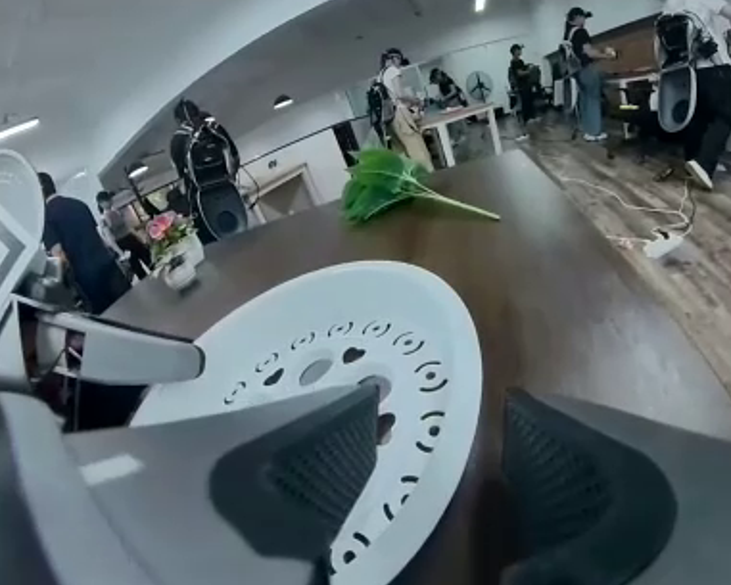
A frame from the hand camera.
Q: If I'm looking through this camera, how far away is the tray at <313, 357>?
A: 17 cm.
